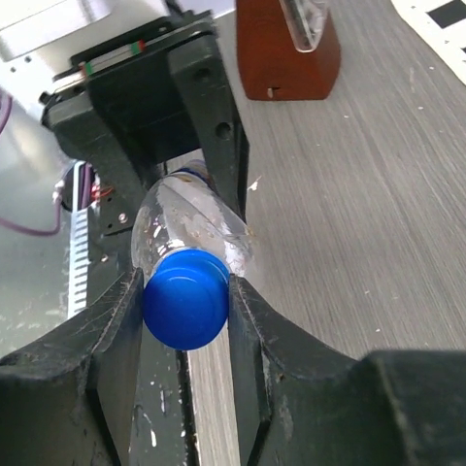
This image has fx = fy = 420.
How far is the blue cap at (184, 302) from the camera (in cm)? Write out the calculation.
Physical size: about 3.3 cm
Edge pixels: (184, 350), (186, 250)
Size in the image = sqrt((186 - 184)^2 + (350 - 250)^2) = 100 px
Distance = focal length * physical size / size in the image = 420 * 3.3 / 100 = 13.9 cm
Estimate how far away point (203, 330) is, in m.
0.13
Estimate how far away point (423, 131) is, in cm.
41.8
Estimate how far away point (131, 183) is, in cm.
21.9
